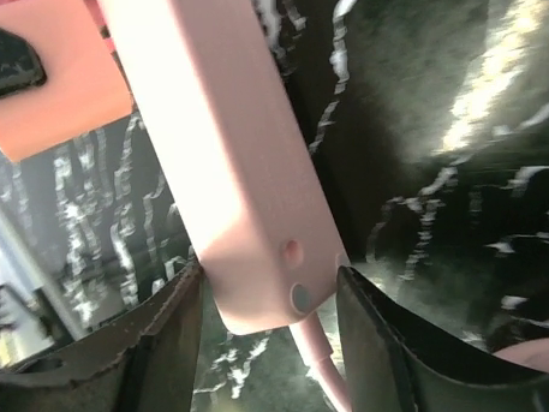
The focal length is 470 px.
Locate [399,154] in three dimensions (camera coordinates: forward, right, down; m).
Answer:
(0.141, 0.037, -0.015)

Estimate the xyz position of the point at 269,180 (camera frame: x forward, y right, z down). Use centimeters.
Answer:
(13.9, -0.1, -0.7)

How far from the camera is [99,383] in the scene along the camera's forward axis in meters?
0.063

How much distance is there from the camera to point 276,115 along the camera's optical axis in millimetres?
149

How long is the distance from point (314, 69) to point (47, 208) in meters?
0.363

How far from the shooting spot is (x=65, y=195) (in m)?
0.384

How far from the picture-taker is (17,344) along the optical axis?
80.4 centimetres

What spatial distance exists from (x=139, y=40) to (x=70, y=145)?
0.229 meters

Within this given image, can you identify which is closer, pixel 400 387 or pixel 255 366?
pixel 400 387

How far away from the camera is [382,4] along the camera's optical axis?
130 millimetres

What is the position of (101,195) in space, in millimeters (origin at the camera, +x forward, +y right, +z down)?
(326, -120, -7)

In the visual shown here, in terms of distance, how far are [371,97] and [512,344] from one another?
0.271 ft

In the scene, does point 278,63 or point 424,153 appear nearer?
point 424,153

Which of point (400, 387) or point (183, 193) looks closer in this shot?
point (400, 387)

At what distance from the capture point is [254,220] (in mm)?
132

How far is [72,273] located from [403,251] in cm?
37.7

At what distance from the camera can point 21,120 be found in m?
0.135

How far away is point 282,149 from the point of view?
0.147 m

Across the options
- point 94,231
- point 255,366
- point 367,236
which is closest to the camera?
point 367,236

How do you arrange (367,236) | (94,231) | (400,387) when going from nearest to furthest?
(400,387) → (367,236) → (94,231)

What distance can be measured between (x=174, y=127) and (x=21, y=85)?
0.044 meters

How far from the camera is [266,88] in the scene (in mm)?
149
